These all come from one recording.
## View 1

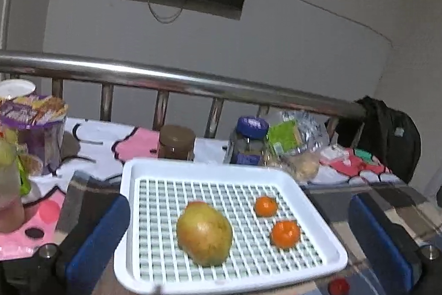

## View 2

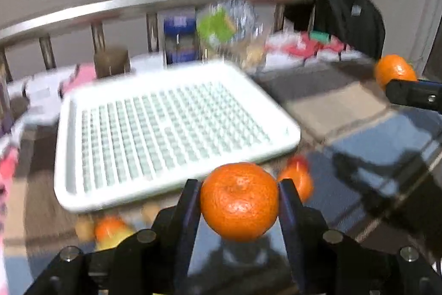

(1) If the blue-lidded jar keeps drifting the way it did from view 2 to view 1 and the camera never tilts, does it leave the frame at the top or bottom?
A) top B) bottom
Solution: B
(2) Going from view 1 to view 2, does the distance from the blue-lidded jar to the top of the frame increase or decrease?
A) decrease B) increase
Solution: A
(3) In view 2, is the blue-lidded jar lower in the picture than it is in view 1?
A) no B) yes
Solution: A
